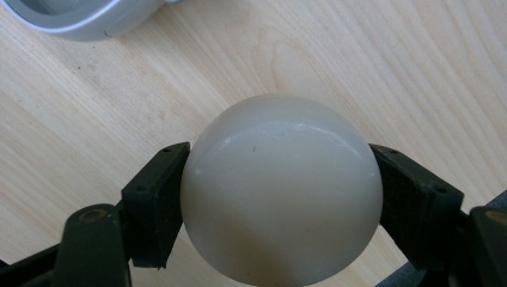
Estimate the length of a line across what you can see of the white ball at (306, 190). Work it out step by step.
Actual span ≈ 6.3 cm
Edge pixels: (182, 190), (382, 190)
Span in the image = 382 - 182 = 200 px
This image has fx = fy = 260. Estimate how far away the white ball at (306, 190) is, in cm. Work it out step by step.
Depth = focal length × actual span / span in the image = 260 × 6.3 / 200 = 8.2 cm
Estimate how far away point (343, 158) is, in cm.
7.5
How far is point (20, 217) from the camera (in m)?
0.189
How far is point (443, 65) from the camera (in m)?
0.183
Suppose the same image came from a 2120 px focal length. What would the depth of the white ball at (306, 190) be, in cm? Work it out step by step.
Depth = focal length × actual span / span in the image = 2120 × 6.3 / 200 = 66.8 cm
